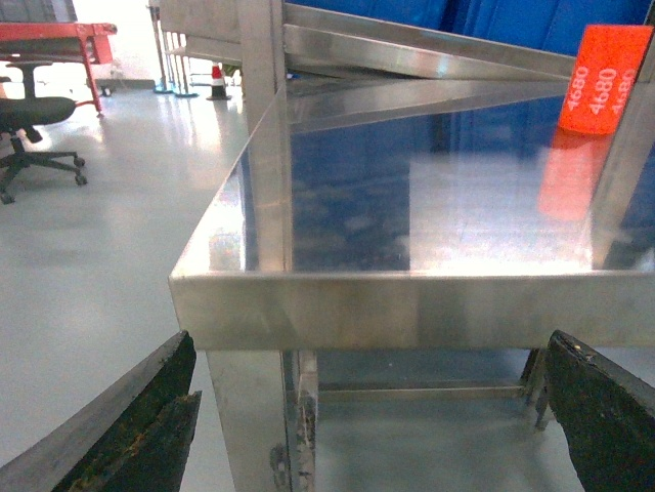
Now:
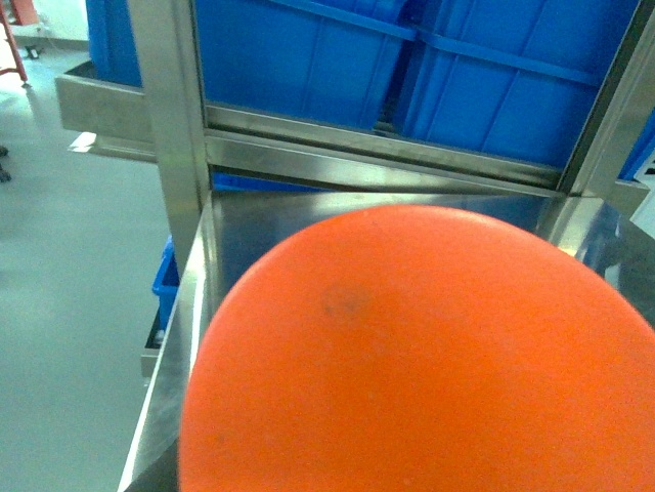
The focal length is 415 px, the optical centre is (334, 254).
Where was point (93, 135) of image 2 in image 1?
[185, 38]
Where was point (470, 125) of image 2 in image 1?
[528, 24]
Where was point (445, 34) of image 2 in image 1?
out of view
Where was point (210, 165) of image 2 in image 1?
[286, 57]
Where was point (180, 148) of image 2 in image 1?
[263, 31]
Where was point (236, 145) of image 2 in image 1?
[311, 32]
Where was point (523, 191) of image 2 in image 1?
hidden
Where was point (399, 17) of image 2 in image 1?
out of view
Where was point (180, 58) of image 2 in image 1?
out of view
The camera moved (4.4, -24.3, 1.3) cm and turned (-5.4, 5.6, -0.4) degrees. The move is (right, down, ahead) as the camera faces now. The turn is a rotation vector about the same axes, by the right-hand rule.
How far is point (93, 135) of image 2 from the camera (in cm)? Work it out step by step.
Same point in image 1: (185, 38)
Lens distortion: small
Without the rotation = (185, 38) rotated by (5.4, -5.6, 0.4) degrees = (129, -27)
Parallax in y = -27 - 135 = -162 px
Pixels from centre = -27 - 254 = -281 px
Depth = (focal length * move down - pixels from centre * move ahead) / parallax = (415 * (-24.3) - (-281) * 1.3) / (-162) = (-10084.5 - (-365.3)) / (-162) = -9719.2 / (-162) = 60.0 cm
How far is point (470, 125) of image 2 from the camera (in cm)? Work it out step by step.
Same point in image 1: (528, 24)
Lens distortion: small
Without the rotation = (528, 24) rotated by (5.4, -5.6, 0.4) degrees = (492, -18)
Parallax in y = -18 - 125 = -143 px
Pixels from centre = -18 - 254 = -272 px
Depth = (focal length * move down - pixels from centre * move ahead) / parallax = (415 * (-24.3) - (-272) * 1.3) / (-143) = (-10084.5 - (-353.6)) / (-143) = -9730.9 / (-143) = 68.0 cm
